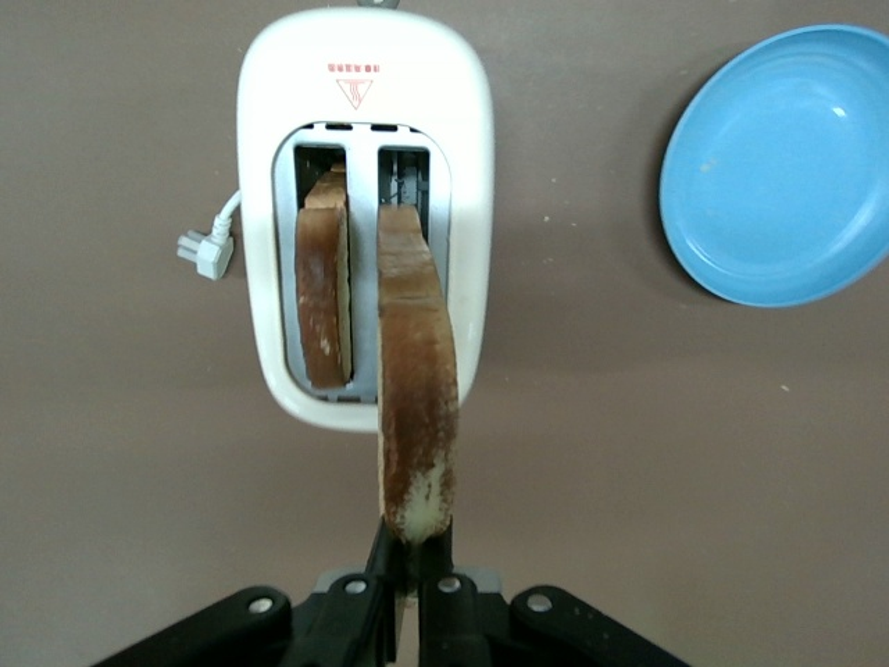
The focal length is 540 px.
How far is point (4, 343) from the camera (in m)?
0.473
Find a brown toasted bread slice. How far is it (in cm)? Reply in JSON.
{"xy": [417, 375], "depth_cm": 12.2}
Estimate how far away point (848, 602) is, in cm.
57.3
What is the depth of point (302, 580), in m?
0.570
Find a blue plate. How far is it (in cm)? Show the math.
Position in the image: (785, 167)
Opposite edges: (773, 36), (773, 307)
Span in pixels = 307 − 36 = 271 px
Real span ≈ 19.8 cm
Distance = focal length × real span ÷ span in pixels = 540 × 19.8 ÷ 271 = 39.5 cm
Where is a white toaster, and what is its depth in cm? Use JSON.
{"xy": [266, 167], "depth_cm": 26.3}
